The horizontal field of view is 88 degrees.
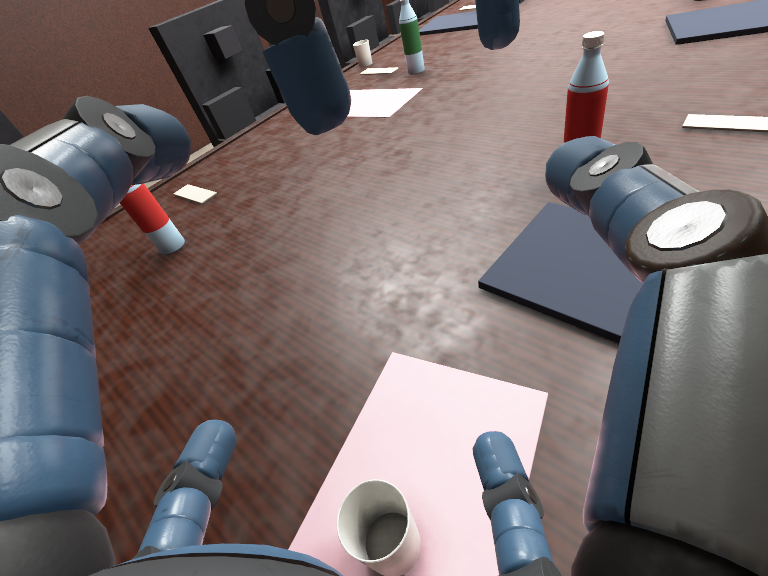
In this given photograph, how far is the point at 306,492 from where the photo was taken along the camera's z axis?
0.522 meters

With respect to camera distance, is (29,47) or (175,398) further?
(29,47)

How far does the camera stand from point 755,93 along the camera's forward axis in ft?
3.092

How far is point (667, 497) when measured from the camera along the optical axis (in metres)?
0.048

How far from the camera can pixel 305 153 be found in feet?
4.309

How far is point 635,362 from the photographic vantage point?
0.063 meters

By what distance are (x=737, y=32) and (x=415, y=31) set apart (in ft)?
3.324

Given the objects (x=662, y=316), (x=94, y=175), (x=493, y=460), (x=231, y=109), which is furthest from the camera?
(x=231, y=109)

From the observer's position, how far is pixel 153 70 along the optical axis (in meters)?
3.426

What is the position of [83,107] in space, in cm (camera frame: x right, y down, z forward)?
(-7.3, -4.4, 9.6)

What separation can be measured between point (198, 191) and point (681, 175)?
128.7 cm

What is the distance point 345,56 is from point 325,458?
2.946 metres

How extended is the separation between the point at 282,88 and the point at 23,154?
73mm

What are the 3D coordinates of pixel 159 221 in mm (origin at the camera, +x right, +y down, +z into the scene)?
(-562, -166, 993)

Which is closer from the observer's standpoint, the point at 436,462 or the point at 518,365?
the point at 436,462

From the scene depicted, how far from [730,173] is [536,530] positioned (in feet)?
3.002

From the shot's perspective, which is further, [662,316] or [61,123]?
[61,123]

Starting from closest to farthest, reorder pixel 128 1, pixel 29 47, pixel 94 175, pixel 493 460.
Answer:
pixel 94 175
pixel 493 460
pixel 29 47
pixel 128 1

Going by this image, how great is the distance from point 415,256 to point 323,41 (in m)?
0.695

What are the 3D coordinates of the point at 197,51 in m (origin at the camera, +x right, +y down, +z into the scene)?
(-0.968, -1.228, 2.061)

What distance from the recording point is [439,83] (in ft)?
4.874

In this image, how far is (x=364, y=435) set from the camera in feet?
1.825

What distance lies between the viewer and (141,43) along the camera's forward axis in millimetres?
3304
